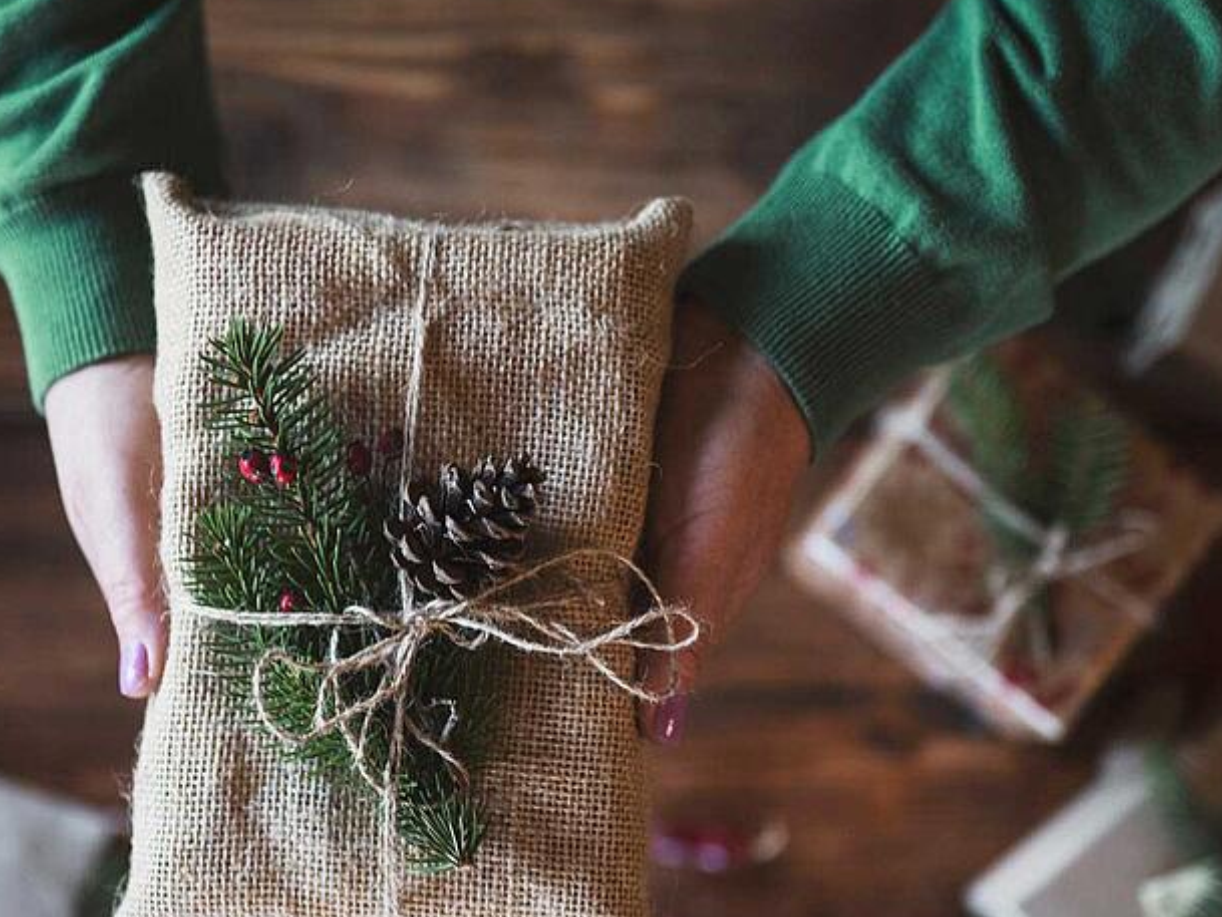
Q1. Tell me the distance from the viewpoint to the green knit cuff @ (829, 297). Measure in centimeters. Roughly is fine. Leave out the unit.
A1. 68

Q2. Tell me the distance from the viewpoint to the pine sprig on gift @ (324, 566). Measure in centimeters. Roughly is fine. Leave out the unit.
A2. 61

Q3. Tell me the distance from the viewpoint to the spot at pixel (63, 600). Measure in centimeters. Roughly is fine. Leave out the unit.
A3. 99

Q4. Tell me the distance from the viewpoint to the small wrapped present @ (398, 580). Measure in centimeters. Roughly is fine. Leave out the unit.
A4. 61

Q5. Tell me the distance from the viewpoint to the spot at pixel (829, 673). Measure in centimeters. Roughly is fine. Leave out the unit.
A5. 100

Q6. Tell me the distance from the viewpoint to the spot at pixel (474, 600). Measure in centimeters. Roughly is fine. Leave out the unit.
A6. 60

